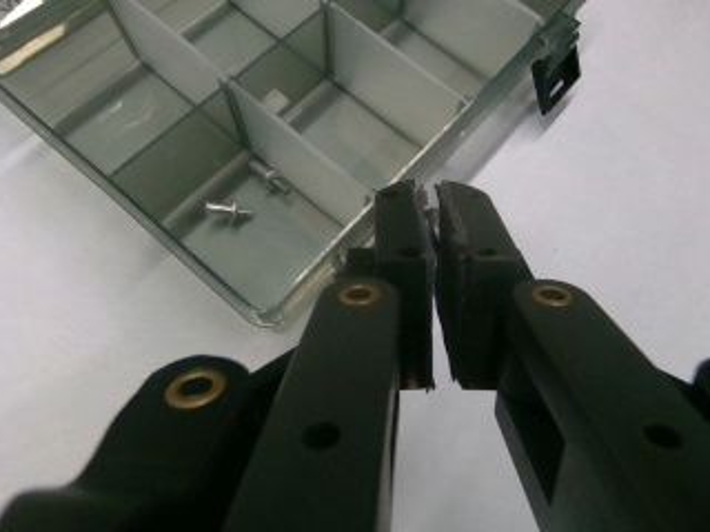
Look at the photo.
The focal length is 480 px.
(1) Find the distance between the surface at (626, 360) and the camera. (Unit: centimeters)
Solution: About 6.1 cm
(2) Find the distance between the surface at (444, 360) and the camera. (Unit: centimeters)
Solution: About 17.3 cm
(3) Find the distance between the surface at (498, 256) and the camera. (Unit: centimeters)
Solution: About 8.2 cm
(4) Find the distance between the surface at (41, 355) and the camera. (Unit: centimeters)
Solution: About 17.1 cm
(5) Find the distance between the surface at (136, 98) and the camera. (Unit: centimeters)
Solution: About 20.5 cm
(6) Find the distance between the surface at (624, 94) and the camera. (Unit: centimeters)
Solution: About 21.4 cm
